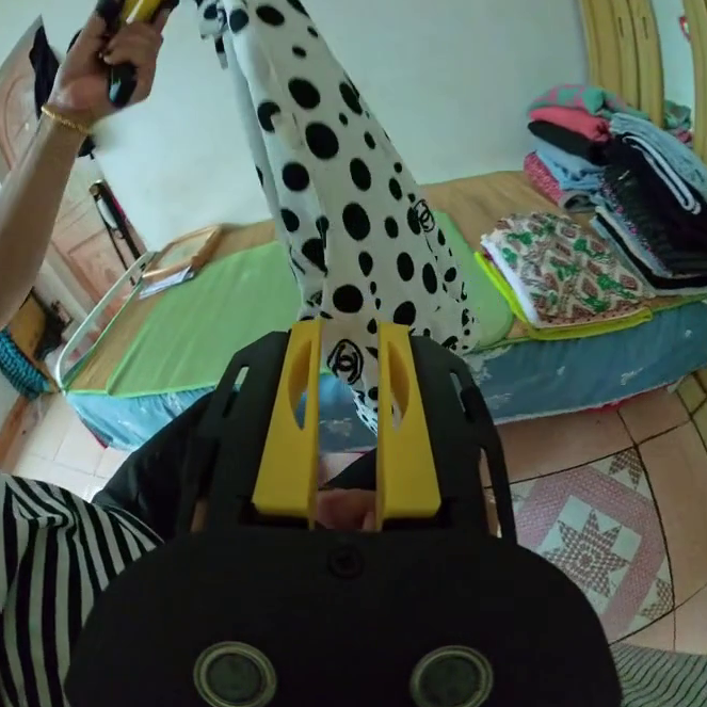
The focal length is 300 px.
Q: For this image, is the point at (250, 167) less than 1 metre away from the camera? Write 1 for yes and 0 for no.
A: 0
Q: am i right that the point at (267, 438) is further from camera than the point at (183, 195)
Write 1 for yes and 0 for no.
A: 0
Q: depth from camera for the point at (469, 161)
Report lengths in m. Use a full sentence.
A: In this image, the depth of the point at (469, 161) is roughly 1.65 metres.
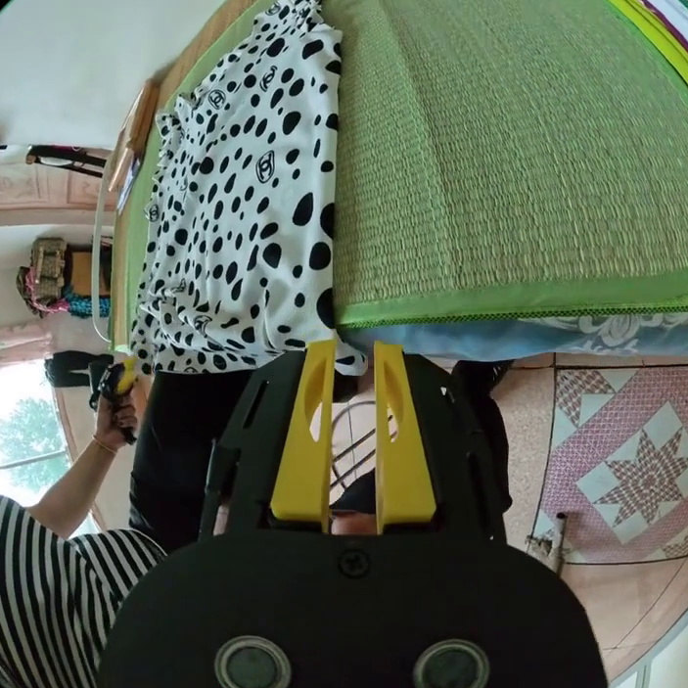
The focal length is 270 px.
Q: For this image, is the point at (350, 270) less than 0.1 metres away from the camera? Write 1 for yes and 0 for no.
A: 0
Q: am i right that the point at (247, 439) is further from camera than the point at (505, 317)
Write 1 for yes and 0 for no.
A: 0
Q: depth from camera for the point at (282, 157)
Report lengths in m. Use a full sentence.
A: In this image, the depth of the point at (282, 157) is roughly 0.23 metres.
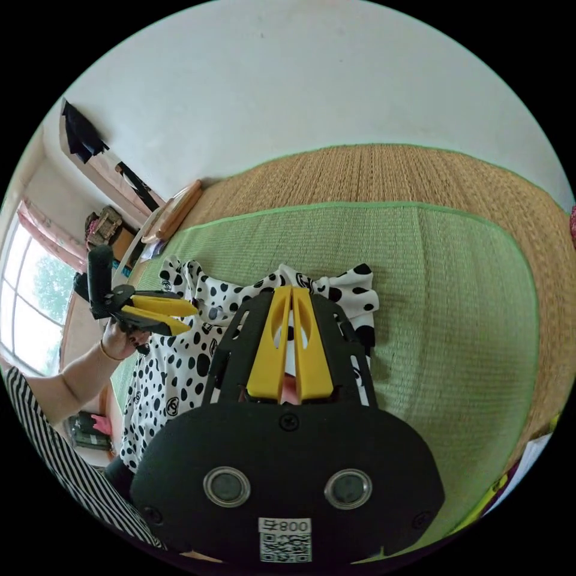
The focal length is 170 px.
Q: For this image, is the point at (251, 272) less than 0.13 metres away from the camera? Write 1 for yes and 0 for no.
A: 0
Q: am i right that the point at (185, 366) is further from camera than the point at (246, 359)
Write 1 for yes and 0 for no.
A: 1
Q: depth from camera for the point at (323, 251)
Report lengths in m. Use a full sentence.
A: In this image, the depth of the point at (323, 251) is roughly 0.24 metres.
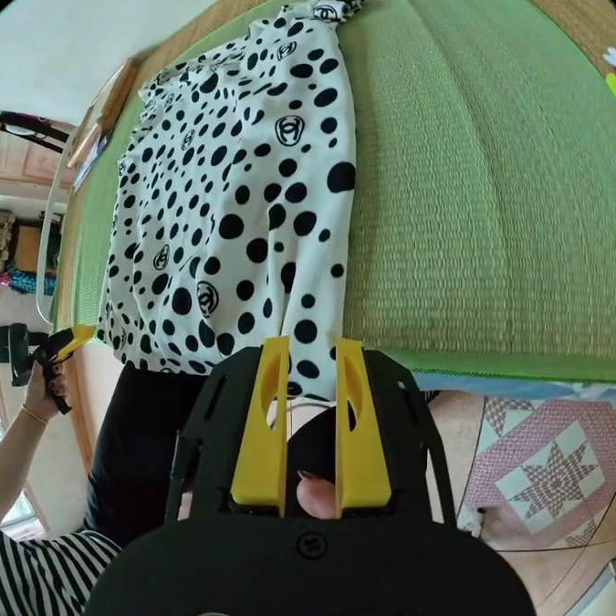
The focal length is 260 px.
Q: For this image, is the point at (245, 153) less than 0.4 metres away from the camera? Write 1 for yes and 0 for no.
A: 1
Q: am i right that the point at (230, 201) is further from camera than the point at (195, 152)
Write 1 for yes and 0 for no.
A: 0
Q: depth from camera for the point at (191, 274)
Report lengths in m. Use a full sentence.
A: In this image, the depth of the point at (191, 274) is roughly 0.27 metres.
